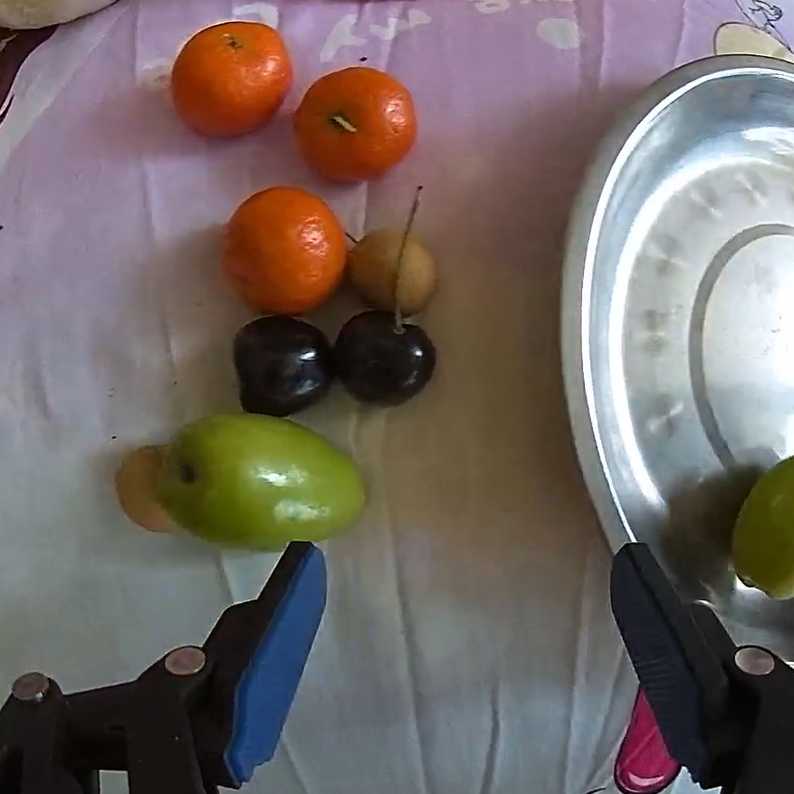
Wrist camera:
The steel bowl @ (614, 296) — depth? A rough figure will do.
~6 in
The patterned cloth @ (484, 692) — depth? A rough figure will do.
~5 in
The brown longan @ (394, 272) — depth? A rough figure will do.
~5 in
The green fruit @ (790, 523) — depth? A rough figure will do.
~5 in
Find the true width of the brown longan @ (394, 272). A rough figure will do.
~1 in
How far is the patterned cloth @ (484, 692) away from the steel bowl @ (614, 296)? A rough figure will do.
~5 in
